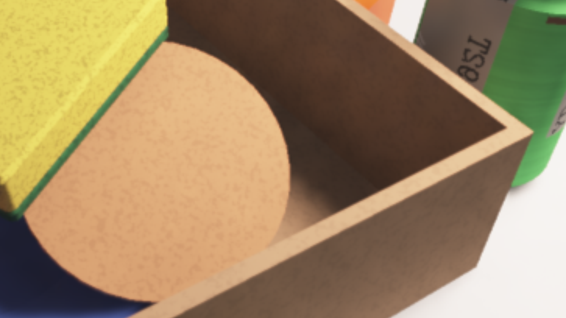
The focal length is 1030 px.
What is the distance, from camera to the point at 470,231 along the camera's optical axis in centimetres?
41.2

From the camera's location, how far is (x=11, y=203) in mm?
344

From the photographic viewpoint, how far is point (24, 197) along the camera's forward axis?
349 mm

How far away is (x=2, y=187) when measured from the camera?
33.4 cm

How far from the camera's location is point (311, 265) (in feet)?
1.113

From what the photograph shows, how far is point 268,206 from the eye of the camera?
0.392 metres

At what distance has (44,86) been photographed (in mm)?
352

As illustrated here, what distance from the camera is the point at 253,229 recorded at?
15.23 inches

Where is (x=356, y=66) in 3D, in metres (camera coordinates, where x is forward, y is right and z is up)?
(0.444, 0.031, 0.040)

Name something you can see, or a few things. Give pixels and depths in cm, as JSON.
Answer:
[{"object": "coaster", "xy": [167, 183], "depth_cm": 38.5}, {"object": "sponge", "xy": [17, 74], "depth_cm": 35.5}]
